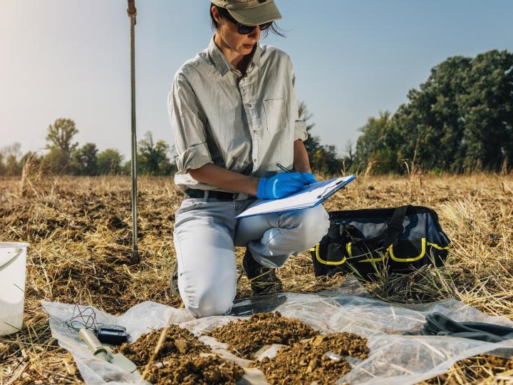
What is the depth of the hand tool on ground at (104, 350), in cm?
171.3
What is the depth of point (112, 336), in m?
1.967
